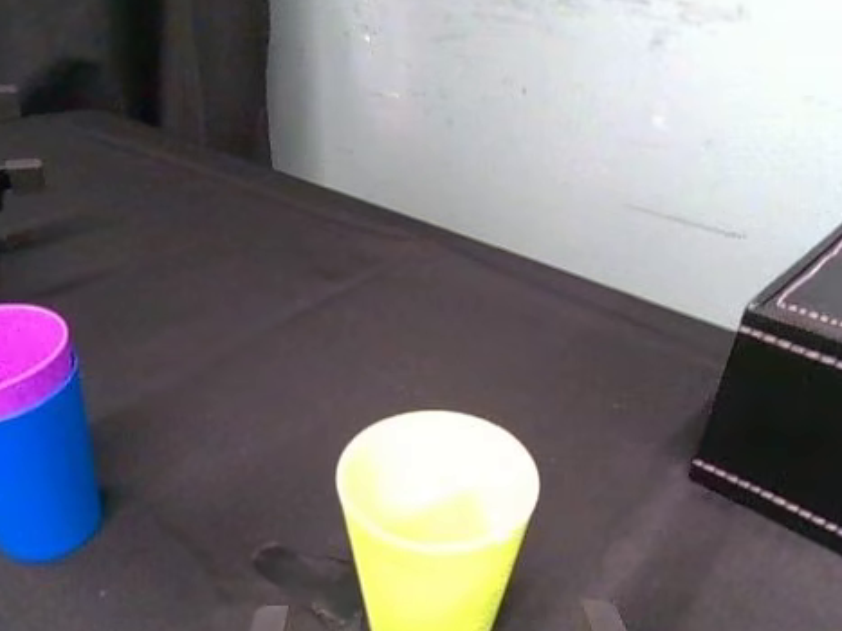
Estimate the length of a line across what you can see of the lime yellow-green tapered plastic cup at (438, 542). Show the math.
Real span ~ 5.6 cm
Endpoints: (356, 562), (526, 522)
Apparent span = sqrt((526 - 356)**2 + (562 - 522)**2) = 175 px
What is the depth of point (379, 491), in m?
0.245
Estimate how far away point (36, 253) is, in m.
0.543
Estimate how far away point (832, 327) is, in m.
0.270
